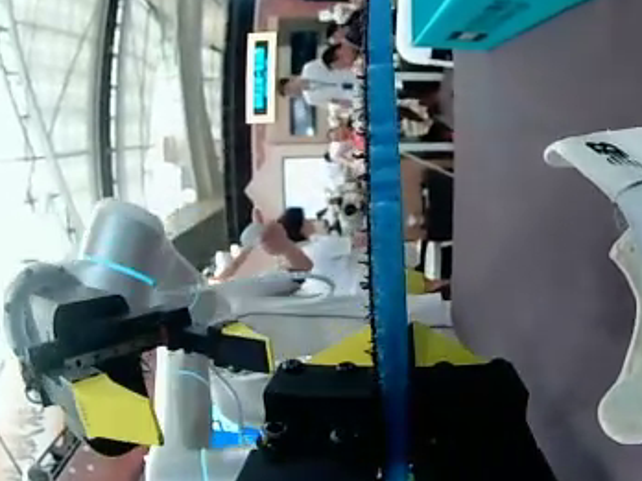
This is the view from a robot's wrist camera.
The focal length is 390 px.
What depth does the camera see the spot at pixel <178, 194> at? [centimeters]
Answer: Maybe 676.6 cm.
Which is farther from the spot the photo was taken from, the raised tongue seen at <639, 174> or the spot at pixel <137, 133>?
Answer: That would be the spot at pixel <137, 133>.
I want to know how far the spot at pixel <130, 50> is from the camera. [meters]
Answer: Estimated at 5.533 m.
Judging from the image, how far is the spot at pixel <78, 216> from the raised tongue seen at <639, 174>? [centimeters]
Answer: The distance is about 633.8 cm.
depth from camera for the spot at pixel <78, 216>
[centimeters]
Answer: Estimated at 512.4 cm.
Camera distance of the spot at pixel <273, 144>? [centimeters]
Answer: Estimated at 651.8 cm.
